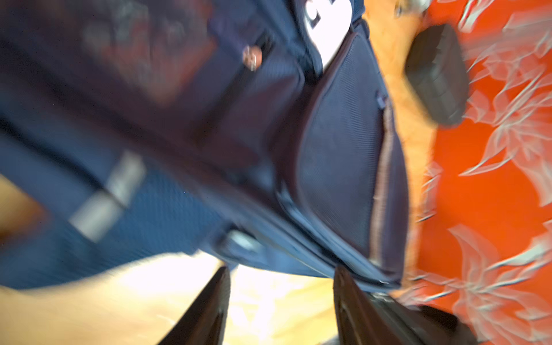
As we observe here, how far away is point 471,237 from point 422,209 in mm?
139

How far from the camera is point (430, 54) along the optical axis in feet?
1.35

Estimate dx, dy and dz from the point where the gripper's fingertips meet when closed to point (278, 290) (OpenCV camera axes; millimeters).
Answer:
(-3, 143, 227)

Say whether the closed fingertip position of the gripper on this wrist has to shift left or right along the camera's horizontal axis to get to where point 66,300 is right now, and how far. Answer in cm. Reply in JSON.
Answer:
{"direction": "left", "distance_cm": 19.4}

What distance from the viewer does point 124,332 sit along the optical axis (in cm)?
20.5

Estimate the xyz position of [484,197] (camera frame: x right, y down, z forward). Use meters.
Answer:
(0.588, 0.086, 0.557)

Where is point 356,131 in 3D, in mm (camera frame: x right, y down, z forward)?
(83, -36, 212)

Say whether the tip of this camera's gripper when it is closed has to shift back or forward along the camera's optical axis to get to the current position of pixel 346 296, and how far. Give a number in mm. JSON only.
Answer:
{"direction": "back", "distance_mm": 20}

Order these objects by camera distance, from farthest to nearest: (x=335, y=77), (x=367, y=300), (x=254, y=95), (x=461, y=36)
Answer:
1. (x=461, y=36)
2. (x=335, y=77)
3. (x=254, y=95)
4. (x=367, y=300)

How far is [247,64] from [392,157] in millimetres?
200

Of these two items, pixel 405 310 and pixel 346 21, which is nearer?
pixel 405 310

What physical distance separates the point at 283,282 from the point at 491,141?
2.261 ft

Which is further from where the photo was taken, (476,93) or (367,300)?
(476,93)

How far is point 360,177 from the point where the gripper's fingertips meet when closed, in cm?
14.5

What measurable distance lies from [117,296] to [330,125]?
267 millimetres

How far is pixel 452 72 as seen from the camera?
45.2 cm

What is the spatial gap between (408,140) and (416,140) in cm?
5.2

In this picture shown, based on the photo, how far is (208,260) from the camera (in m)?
0.25

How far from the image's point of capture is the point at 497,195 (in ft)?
1.76

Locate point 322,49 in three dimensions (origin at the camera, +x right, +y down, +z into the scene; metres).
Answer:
(0.040, -0.103, 0.183)

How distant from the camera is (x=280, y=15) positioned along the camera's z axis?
165mm

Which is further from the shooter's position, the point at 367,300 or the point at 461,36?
the point at 461,36

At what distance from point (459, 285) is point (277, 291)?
62.6cm

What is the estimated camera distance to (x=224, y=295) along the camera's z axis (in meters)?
0.09

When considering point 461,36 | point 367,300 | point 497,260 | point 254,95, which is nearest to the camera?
point 367,300

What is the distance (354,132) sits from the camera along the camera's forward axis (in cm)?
20.8

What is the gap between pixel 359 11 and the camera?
250mm
